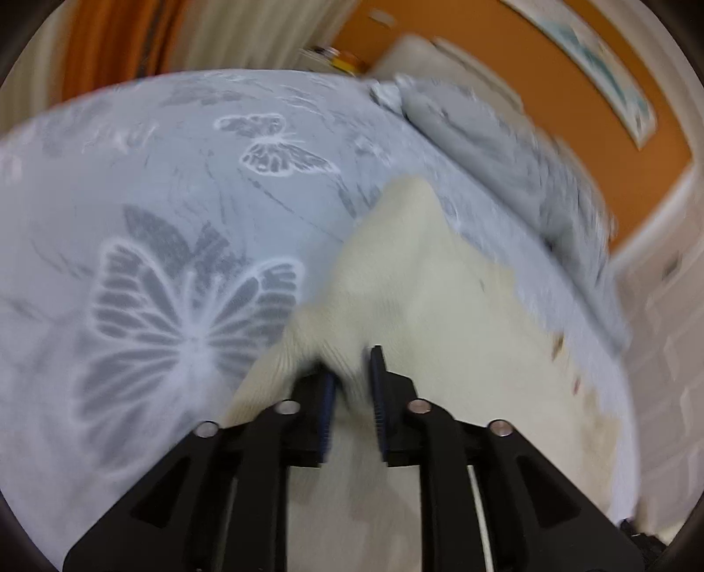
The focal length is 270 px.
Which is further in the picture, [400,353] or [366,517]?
[400,353]

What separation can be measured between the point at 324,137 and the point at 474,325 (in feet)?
0.87

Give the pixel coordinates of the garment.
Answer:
(414, 282)

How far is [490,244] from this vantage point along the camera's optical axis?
378 millimetres

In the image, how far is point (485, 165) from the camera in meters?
0.63

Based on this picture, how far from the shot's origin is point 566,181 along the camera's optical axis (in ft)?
3.33

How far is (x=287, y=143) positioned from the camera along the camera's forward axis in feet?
0.78

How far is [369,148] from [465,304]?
25.0 cm

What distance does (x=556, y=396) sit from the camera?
23.5 centimetres

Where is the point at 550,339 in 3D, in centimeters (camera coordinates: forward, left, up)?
(30.8, -28.7, -7.6)

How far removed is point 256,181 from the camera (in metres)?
0.18

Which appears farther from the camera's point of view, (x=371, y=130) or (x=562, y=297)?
(x=562, y=297)

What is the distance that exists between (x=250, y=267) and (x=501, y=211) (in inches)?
26.76

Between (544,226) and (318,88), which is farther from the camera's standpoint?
(544,226)

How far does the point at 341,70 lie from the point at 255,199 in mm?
1499

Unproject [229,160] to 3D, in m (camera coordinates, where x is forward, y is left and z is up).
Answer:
(0.179, 0.094, 0.098)

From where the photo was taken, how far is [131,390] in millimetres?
74

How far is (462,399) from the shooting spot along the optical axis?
6.22 inches
